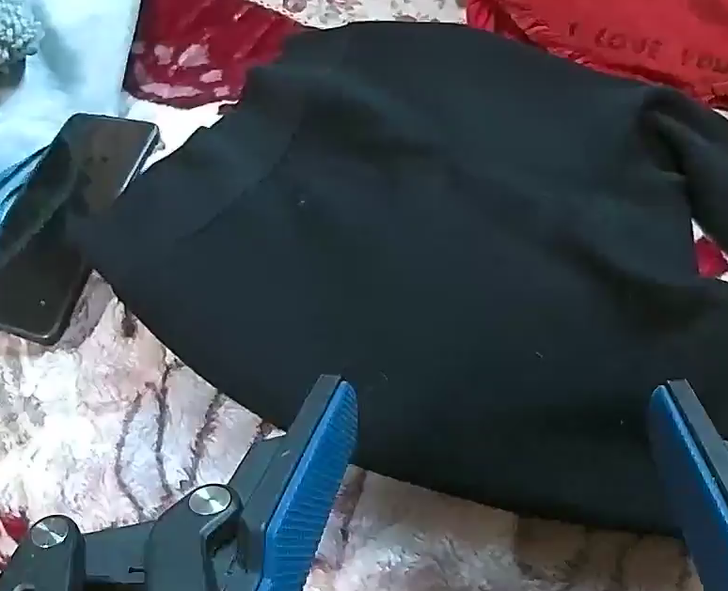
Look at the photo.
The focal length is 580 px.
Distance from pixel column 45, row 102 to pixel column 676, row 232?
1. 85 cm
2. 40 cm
2
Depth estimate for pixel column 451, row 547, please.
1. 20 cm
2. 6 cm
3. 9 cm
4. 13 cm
1
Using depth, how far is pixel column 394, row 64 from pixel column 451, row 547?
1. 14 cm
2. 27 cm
2
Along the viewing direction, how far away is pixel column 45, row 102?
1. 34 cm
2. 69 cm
1
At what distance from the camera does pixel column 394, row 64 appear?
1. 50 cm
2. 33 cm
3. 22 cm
2
